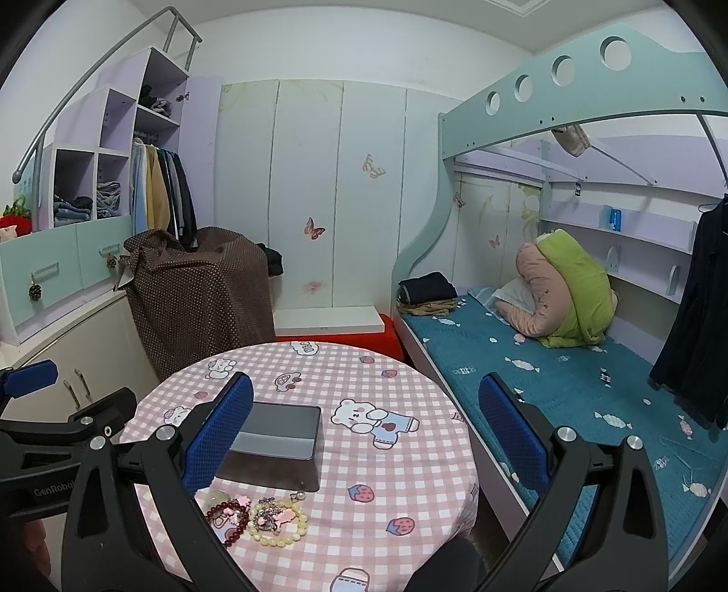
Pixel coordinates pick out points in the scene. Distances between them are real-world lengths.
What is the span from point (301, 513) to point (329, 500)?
1.53 inches

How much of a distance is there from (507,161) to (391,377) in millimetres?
1764

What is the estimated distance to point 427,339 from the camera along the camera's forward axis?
1292mm

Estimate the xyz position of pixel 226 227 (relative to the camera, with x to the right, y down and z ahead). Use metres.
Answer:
(-0.827, -0.413, 1.522)

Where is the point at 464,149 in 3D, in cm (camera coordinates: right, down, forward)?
(52.7, -76.8, 125.8)

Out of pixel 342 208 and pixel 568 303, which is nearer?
pixel 568 303

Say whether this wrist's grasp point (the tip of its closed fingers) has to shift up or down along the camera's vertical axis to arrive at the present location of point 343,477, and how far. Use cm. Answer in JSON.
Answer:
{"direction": "down", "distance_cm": 19.1}

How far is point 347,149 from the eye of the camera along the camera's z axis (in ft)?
4.900

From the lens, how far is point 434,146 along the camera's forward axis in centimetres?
154.6

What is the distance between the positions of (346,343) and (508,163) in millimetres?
1590

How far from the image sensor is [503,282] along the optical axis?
187.6 cm

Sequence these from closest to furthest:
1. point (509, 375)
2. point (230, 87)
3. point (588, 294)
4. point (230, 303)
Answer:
point (230, 303)
point (509, 375)
point (588, 294)
point (230, 87)

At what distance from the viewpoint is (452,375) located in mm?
1001

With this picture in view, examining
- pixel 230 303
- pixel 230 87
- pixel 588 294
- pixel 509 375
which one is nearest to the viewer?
pixel 230 303

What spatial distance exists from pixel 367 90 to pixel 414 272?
1.207m

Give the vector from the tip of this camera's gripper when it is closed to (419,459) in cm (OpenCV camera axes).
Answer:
(7.4, 18.3, 19.9)

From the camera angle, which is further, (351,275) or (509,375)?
(351,275)

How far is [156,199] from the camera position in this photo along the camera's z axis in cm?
98.9

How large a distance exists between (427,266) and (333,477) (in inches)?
62.52

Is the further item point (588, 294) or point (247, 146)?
point (247, 146)

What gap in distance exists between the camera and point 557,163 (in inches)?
59.69

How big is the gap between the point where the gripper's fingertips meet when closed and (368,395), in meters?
0.368

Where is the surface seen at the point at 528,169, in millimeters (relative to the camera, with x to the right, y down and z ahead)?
(1172, -904, 1612)

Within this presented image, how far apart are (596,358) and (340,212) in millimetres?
1631

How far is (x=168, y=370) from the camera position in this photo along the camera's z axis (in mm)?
963

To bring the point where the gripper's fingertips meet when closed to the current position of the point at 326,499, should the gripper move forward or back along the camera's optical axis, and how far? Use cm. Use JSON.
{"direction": "forward", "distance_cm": 13.7}

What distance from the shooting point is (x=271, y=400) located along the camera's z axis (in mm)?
444
